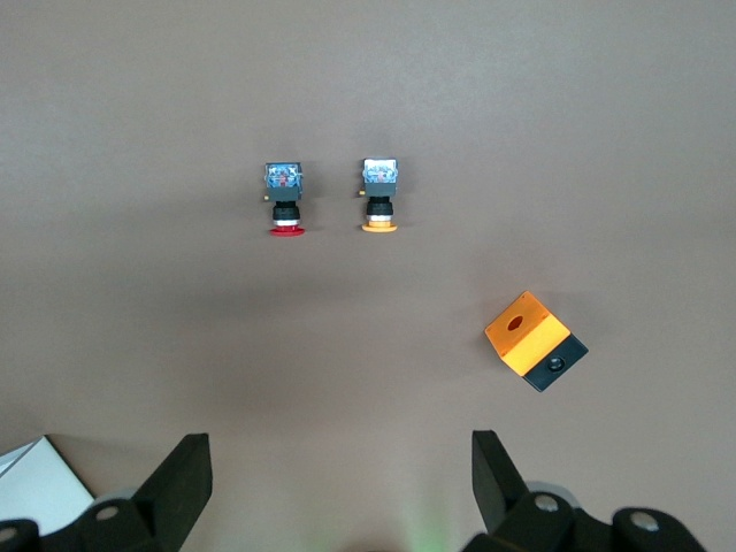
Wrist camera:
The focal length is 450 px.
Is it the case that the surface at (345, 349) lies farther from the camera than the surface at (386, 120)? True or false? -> true
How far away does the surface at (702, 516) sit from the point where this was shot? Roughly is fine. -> 25 inches
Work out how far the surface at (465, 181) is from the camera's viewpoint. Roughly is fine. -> 19 inches
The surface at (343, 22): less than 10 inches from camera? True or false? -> false
